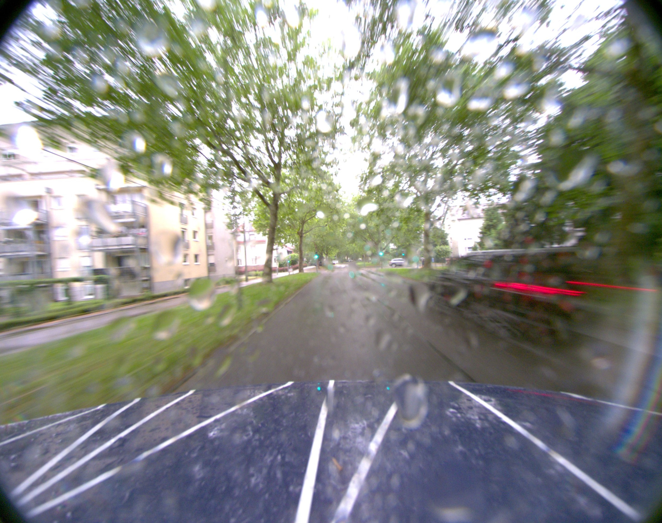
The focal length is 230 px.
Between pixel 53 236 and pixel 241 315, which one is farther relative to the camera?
pixel 53 236

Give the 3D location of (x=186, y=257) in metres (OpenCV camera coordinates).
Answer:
(-15.97, -0.71, 25.39)

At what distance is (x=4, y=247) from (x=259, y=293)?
24.4 metres

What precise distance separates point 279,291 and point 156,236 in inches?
638

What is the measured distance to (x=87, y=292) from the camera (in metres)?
20.8

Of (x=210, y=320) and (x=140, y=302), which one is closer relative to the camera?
(x=210, y=320)

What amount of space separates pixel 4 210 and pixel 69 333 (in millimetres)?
25771

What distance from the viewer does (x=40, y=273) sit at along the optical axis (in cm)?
1976

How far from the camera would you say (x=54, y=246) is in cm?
2056

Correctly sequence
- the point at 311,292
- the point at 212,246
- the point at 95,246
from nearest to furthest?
the point at 311,292, the point at 95,246, the point at 212,246

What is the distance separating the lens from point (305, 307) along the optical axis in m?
8.69

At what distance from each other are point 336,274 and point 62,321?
2338 centimetres

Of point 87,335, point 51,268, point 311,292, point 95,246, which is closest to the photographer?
point 87,335

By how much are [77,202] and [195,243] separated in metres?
9.70

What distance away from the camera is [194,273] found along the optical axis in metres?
26.3

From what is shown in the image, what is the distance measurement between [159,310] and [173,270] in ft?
48.0

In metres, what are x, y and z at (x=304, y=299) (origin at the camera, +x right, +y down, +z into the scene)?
(-1.27, 1.61, 10.48)

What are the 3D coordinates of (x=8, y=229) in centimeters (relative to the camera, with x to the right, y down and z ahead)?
(-2707, -291, 1942)

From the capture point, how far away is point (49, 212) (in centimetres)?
2051

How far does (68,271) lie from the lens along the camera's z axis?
812 inches

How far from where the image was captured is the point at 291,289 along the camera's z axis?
13220 millimetres

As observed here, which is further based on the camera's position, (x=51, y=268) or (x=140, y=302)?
(x=51, y=268)

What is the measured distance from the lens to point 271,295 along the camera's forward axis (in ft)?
36.4
